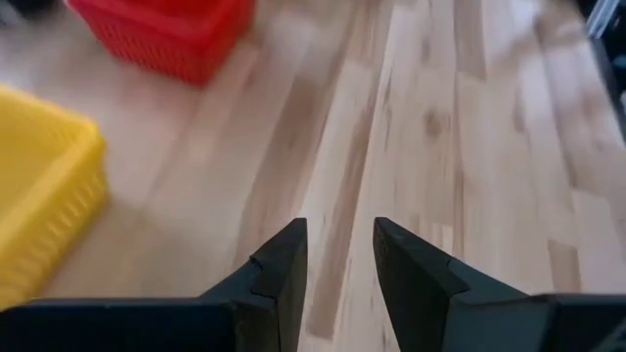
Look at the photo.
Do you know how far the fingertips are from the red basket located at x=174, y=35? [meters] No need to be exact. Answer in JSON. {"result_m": 0.21}
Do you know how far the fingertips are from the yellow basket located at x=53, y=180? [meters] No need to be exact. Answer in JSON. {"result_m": 0.15}
